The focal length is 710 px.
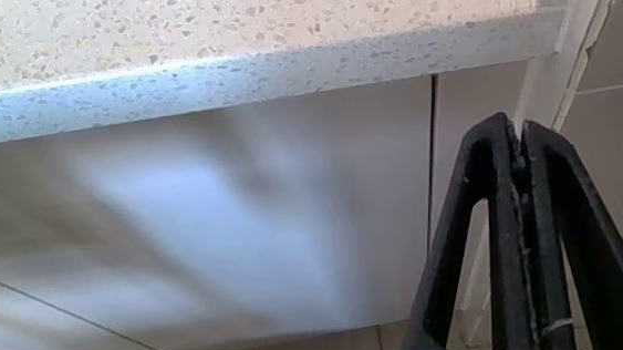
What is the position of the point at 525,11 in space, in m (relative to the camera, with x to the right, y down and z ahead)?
(0.093, -0.072, 0.302)

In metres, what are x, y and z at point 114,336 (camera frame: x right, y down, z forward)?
(-0.247, 0.207, 0.970)

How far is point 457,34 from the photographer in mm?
311

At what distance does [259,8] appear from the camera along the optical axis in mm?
321

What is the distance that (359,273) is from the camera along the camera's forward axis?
807 mm

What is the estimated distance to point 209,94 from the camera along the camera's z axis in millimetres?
334

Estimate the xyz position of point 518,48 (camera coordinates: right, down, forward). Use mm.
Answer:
(96, -59, 322)

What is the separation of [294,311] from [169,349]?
247mm

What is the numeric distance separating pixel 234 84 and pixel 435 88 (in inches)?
4.95

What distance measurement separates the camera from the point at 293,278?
2.595 feet

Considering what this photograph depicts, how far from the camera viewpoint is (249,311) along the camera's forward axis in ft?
3.048

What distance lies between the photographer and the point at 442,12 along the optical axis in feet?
1.008

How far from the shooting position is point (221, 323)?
38.67 inches

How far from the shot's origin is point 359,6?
0.314 meters

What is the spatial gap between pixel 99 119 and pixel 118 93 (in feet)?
0.072
